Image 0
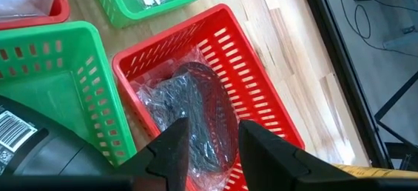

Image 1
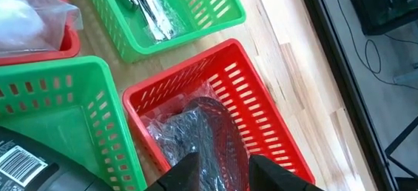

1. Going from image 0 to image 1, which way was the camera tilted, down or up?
Up.
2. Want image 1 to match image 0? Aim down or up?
Down.
